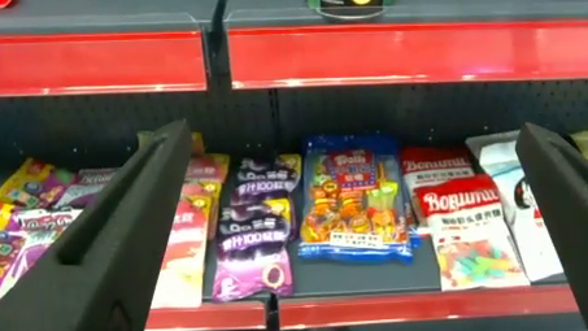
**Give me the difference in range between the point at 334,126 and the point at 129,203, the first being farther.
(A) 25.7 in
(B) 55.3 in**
A

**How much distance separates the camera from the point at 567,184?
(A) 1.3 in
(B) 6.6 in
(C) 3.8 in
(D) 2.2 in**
C

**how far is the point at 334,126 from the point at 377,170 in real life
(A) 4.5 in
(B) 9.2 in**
A

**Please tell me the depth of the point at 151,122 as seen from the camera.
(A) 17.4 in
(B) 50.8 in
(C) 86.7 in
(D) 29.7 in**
D

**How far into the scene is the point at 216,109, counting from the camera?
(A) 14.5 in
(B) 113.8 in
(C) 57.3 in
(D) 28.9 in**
D

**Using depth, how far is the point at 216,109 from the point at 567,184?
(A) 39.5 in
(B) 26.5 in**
B

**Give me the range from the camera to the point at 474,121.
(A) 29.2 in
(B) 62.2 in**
A

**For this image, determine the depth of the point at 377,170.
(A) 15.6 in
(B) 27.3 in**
B

